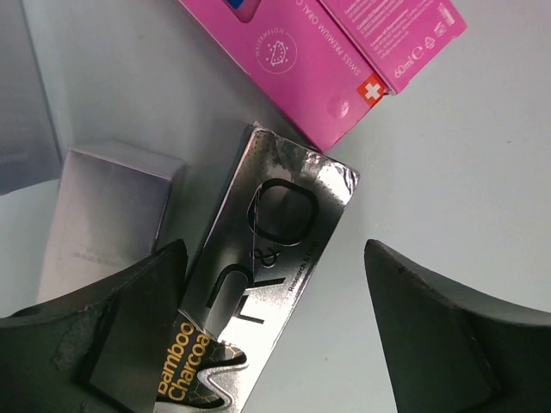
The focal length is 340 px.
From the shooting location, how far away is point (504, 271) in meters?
0.20

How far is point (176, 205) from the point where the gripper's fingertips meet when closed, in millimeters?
56

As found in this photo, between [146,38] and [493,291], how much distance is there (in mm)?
238

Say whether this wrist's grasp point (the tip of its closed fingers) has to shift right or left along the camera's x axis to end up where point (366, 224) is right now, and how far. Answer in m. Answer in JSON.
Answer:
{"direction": "right", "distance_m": 0.050}

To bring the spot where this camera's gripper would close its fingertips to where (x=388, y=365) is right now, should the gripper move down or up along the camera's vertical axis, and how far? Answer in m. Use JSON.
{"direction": "down", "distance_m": 0.039}

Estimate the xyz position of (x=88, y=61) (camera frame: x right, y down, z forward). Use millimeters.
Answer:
(-84, -65, 147)

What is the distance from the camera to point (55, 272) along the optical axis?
4.98 inches

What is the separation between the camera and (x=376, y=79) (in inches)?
5.25

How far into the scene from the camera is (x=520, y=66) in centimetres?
17.3

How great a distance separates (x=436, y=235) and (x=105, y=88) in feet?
0.61

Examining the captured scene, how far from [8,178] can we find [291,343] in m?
0.16

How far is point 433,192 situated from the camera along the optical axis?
0.18 m

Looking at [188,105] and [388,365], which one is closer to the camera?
[388,365]

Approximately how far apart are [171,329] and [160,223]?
4.2cm

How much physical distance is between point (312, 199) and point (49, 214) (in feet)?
0.42

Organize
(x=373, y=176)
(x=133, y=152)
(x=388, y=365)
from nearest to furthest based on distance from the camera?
(x=388, y=365) < (x=133, y=152) < (x=373, y=176)

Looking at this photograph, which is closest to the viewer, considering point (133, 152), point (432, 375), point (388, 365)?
point (432, 375)

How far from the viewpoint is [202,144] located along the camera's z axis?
162 millimetres

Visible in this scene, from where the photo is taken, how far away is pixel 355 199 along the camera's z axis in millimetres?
180

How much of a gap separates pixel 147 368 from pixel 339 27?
0.453ft

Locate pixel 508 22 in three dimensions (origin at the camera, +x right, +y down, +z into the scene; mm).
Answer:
(114, -93, 166)

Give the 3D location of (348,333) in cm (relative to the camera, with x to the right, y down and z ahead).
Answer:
(4.2, 7.5, 20.2)

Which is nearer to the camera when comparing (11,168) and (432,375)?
(432,375)

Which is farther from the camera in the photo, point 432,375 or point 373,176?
point 373,176

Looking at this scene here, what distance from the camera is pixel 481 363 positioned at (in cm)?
6.4

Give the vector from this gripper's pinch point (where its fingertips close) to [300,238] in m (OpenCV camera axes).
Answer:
(0.010, -0.006, -0.016)

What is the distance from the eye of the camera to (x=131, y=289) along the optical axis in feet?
0.31
